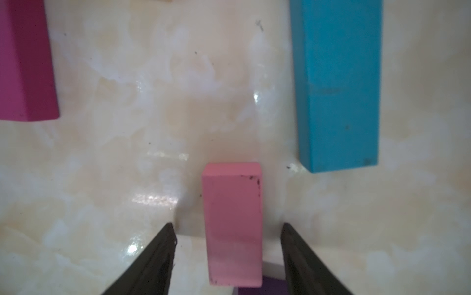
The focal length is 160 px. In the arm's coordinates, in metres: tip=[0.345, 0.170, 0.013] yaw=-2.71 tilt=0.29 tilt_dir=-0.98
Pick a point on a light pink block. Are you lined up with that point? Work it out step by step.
Light pink block: pixel (233, 224)
Going straight down, the gripper lands at: (231, 237)
Offset right in the picture: about 0.002 m
Offset up in the picture: about 0.018 m
Picture right, in the arm's axes = (cos(yaw), sin(yaw)) = (cos(-2.71), sin(-2.71)) = (-0.908, -0.418)
Picture up, in the arm's axes = (-sin(yaw), cos(yaw)) = (0.418, -0.908)
Move = offset right * picture right + offset up * picture up = 0.002 * (-0.908, -0.418) + 0.018 * (0.418, -0.908) = (0.006, -0.017) m
Goal = tip + move = (0.345, 0.170) + (0.006, -0.017) = (0.351, 0.153) m
Distance to move = sqrt(0.006^2 + (-0.017)^2) = 0.018 m
Lined up (within 0.02 m)? 0.018 < 0.02, so yes
